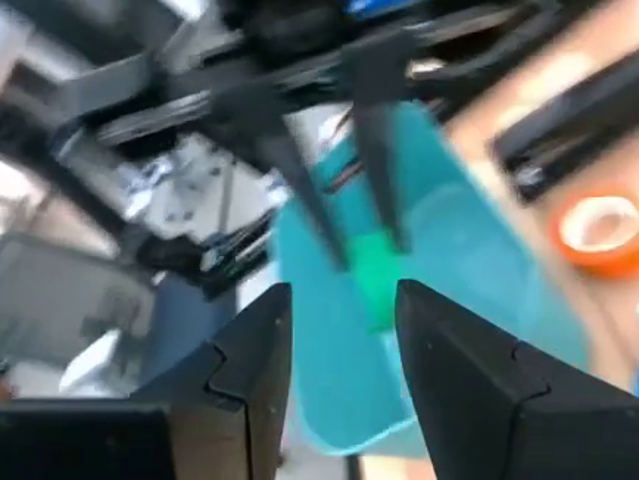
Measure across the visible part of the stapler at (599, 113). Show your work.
Real size ~ 5.4 cm
Edges: (578, 83), (617, 139)
Size in pixels = sqrt((617 - 578)**2 + (139 - 83)**2) = 68 px
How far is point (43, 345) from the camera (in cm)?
144.8
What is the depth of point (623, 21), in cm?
42.4
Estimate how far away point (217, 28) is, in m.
0.18
